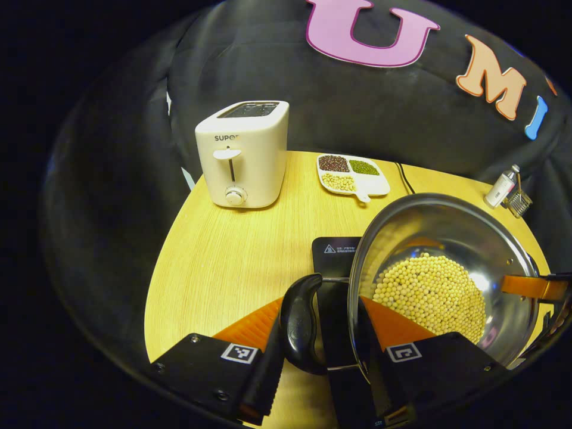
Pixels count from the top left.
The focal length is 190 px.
Depth check: which is nearer the camera, the point at 175,137 or the point at 243,234? -> The point at 243,234
If I drew a straight line from the point at 417,121 to the point at 243,234, how long would it be? -> About 50.5 cm
i need the depth for the point at 381,143 -> About 43.2 cm
How far does the point at 363,130 lie from the point of view of this shot? -> About 41.3 cm
Estimate the camera's range to the point at 379,257. -> About 17.5 cm
The point at 230,226 from the point at 381,143, distance? -> About 43.6 cm
distance from camera to the point at 417,121? -> About 34.7 cm
